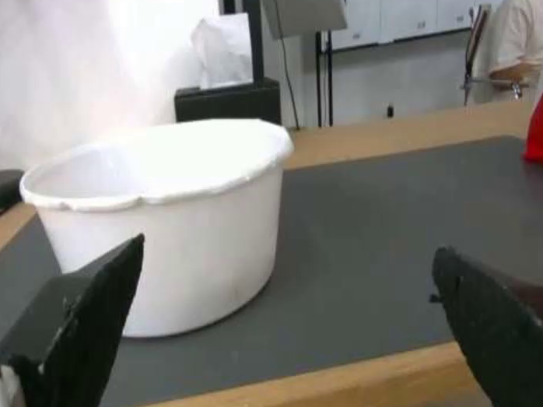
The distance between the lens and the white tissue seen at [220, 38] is 71.8 centimeters.
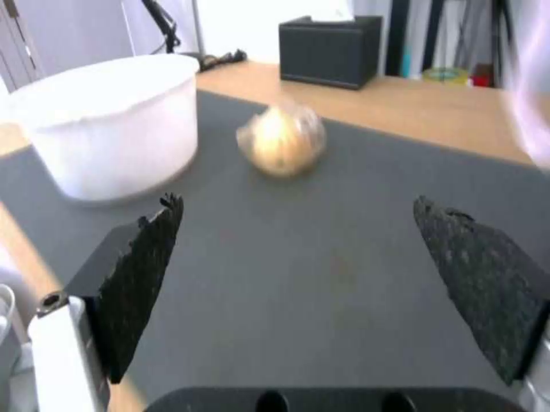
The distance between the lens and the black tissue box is 60.4 centimeters.
